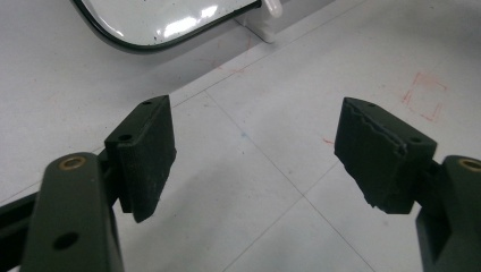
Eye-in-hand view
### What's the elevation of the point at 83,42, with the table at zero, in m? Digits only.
0.000

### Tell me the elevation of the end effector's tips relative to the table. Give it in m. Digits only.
0.041

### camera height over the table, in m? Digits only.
0.131

